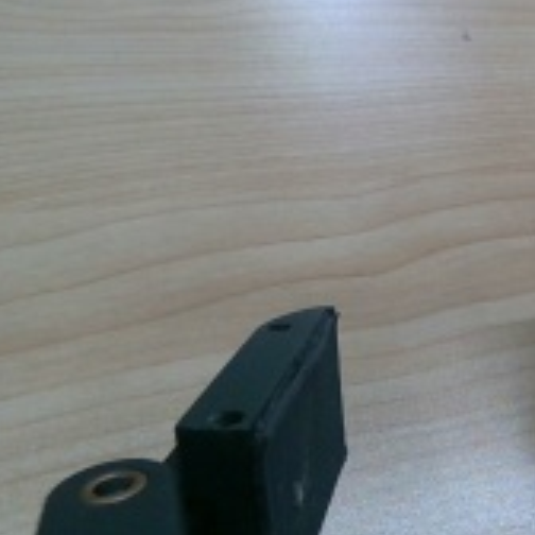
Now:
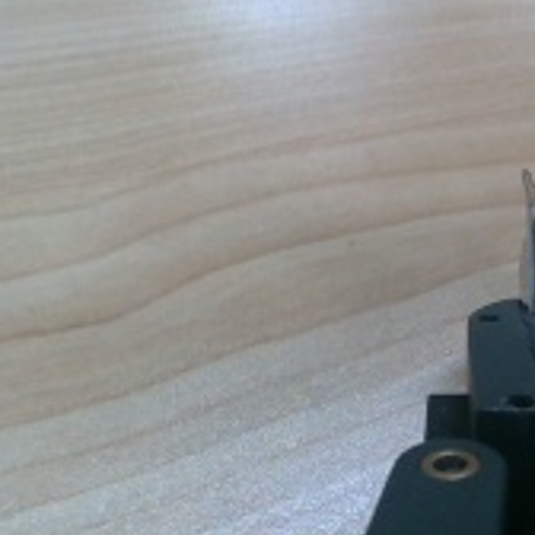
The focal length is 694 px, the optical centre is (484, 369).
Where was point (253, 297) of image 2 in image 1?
[473, 269]
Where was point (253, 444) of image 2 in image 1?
[479, 365]
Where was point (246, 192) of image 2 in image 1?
[463, 198]
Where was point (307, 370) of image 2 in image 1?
[513, 322]
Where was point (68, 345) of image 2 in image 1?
[352, 287]
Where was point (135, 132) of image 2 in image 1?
[384, 149]
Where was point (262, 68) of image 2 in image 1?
[468, 112]
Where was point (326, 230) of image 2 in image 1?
[520, 230]
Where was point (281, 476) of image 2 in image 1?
[500, 388]
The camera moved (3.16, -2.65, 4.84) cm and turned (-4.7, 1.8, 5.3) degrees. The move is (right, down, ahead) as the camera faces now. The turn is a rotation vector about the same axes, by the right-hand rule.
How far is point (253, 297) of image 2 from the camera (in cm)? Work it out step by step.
In image 1: (473, 269)
Lens distortion: small
Corrected for the turn = (473, 269) rotated by (4.7, -1.8, -5.3) degrees = (439, 212)
Shift in x = 439 - 253 = 186 px
Pixels from centre = 439 - 484 = -45 px
Depth = (focal length · move right - pixels from centre · move ahead) / shift = (694 · 3.16 - (-45) · 4.84) / 186 = (2193.04 - (-217.8)) / 186 = 2410.84 / 186 = 13.0 cm
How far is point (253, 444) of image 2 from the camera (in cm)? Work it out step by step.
In image 1: (479, 365)
Lens distortion: small
Corrected for the turn = (479, 365) rotated by (4.7, -1.8, -5.3) degrees = (454, 309)
Shift in x = 454 - 253 = 201 px
Pixels from centre = 454 - 484 = -30 px
Depth = (focal length · move right - pixels from centre · move ahead) / shift = (694 · 3.16 - (-30) · 4.84) / 201 = (2193.04 - (-145.2)) / 201 = 2338.24 / 201 = 11.6 cm
